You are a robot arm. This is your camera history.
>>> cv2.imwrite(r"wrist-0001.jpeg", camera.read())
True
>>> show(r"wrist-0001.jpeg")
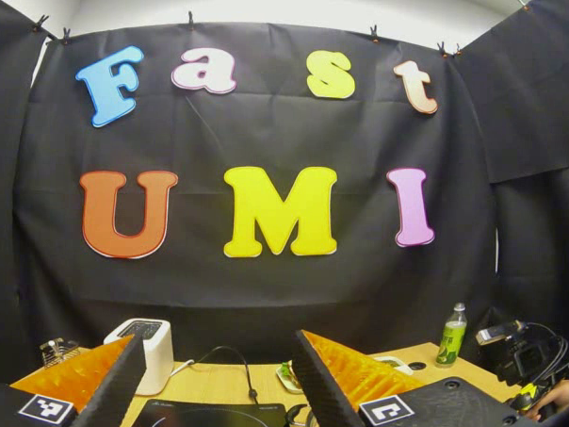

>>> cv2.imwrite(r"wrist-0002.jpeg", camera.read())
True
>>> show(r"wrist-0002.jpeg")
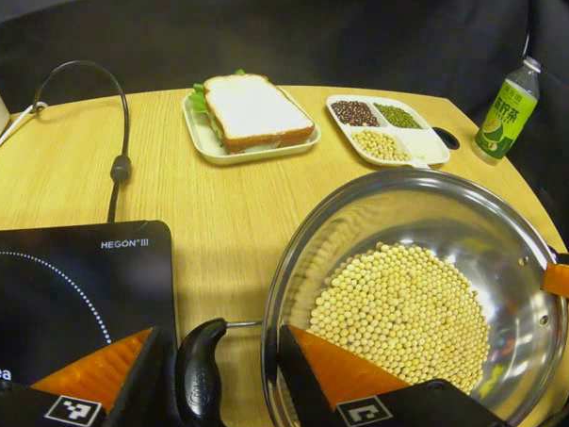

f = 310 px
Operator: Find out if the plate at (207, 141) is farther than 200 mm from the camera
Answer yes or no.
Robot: yes
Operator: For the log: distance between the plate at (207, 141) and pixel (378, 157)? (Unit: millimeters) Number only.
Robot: 204
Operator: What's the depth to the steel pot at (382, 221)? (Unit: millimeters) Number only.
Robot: 250
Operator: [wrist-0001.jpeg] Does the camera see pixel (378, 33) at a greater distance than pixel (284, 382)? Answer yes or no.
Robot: yes
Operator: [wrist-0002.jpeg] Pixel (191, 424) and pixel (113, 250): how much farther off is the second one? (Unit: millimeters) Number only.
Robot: 76
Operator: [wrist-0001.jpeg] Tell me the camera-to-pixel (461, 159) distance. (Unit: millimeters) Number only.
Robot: 1110
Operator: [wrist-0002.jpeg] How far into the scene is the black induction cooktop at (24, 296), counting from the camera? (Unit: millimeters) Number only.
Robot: 133
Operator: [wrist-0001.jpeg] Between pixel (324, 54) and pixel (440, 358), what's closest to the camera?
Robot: pixel (440, 358)
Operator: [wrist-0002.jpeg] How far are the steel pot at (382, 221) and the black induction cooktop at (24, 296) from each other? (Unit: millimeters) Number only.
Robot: 280
